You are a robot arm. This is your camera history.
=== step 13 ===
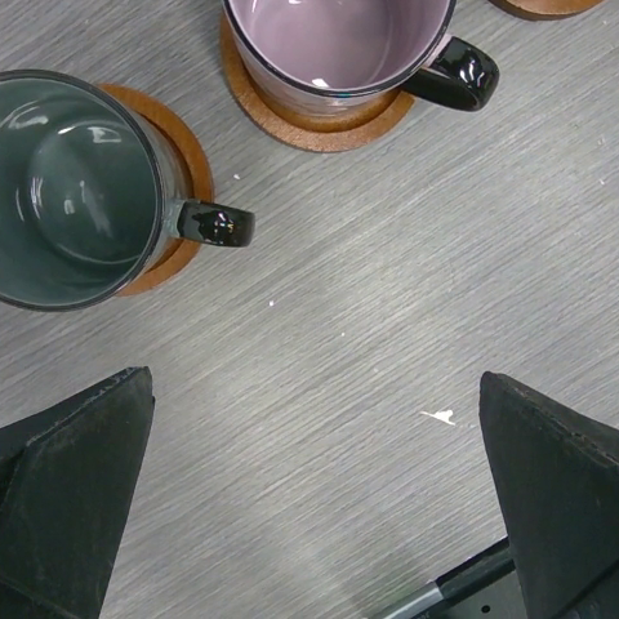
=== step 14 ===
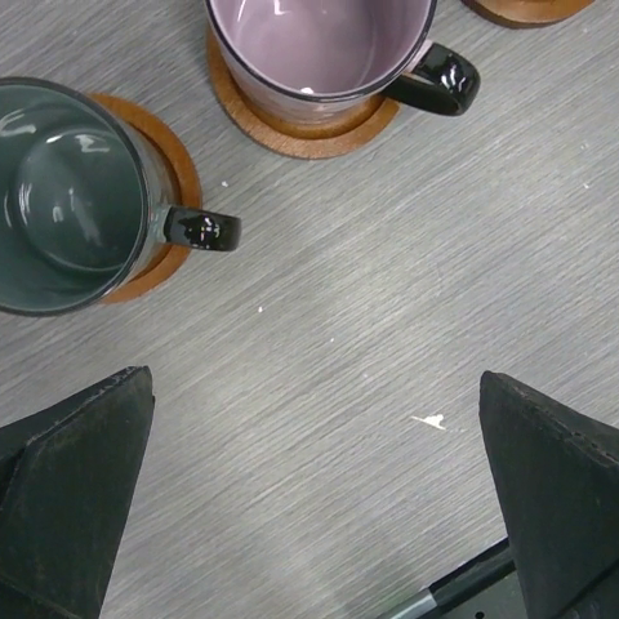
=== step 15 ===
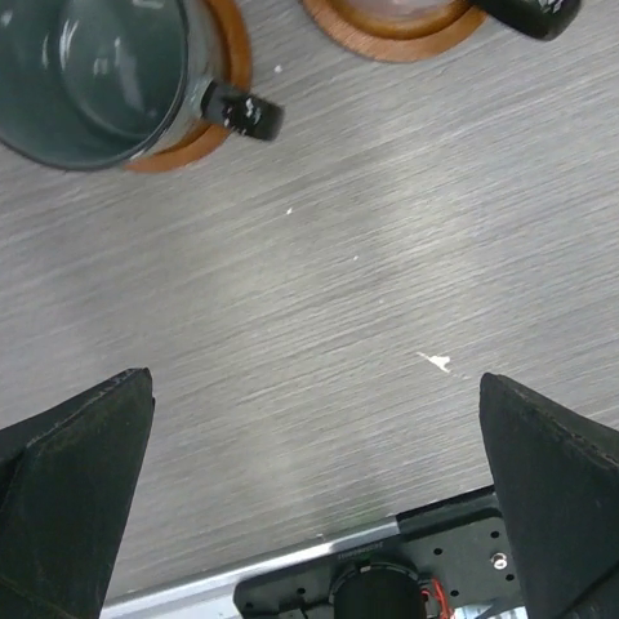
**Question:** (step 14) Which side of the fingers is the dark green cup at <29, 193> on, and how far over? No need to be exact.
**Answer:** 15 centimeters left

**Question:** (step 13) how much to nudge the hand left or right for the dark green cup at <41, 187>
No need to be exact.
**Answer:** 14 centimeters left

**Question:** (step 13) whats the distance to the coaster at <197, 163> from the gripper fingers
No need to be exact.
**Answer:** Approximately 19 centimeters

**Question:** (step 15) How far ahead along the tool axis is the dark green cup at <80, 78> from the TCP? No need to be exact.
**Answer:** Approximately 18 centimeters

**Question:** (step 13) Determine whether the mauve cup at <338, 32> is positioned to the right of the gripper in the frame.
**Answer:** Yes

